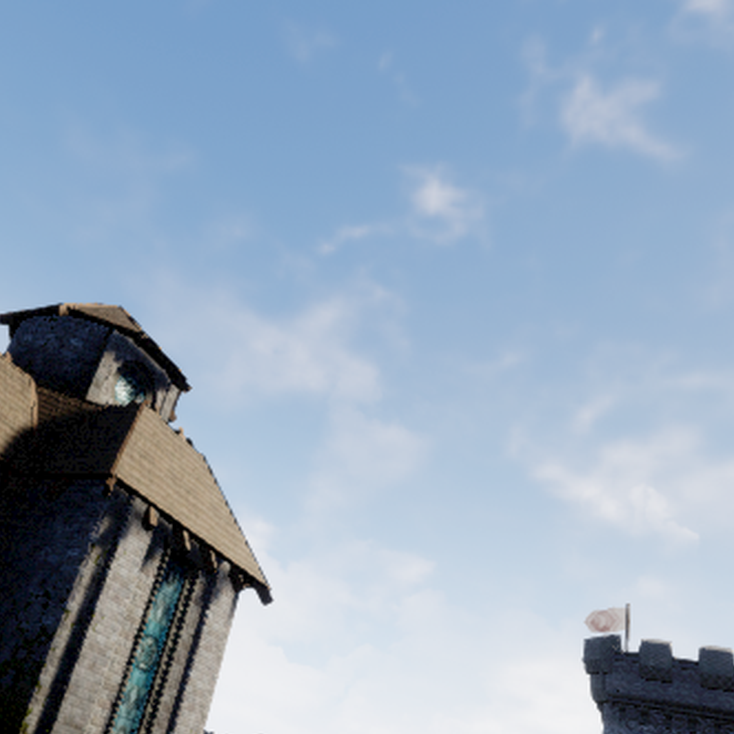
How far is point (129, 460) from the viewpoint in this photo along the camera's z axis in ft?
50.2

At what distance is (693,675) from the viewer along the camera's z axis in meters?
37.4

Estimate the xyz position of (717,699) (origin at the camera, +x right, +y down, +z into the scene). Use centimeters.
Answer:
(1638, 1631, 3646)

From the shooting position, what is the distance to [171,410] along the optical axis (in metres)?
24.3

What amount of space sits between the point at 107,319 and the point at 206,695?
11.1m

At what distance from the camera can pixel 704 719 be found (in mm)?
36510

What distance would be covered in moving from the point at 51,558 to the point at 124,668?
118 inches

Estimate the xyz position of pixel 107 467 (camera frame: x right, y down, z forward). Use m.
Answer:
(-5.72, 2.24, 14.56)

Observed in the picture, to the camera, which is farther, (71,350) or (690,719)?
(690,719)

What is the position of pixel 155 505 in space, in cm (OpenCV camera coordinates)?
(-486, 320, 1528)

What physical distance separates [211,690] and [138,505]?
5.84 metres

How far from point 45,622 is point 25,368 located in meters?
8.77

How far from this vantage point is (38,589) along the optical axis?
13.8m

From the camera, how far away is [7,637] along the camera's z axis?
13.3m

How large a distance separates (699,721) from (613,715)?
373cm

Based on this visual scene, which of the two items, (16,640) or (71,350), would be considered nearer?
(16,640)

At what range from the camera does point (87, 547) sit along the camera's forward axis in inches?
549

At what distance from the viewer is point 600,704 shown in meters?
39.0

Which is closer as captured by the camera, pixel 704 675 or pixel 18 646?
pixel 18 646

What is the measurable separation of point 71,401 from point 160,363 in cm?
376

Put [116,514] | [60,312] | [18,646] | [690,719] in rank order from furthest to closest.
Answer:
[690,719] → [60,312] → [116,514] → [18,646]

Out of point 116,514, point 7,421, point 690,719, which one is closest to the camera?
point 116,514

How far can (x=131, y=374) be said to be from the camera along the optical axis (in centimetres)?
2129
